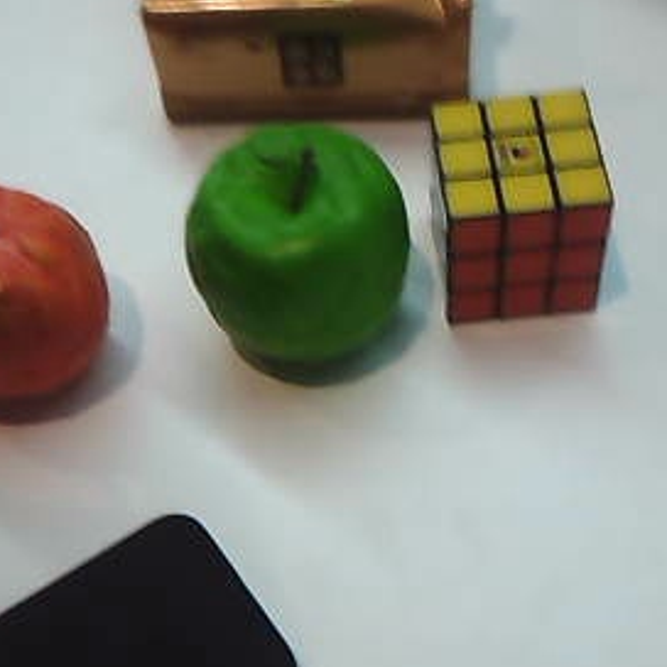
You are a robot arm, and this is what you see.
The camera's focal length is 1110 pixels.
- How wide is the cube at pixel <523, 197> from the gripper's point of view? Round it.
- 6 centimeters
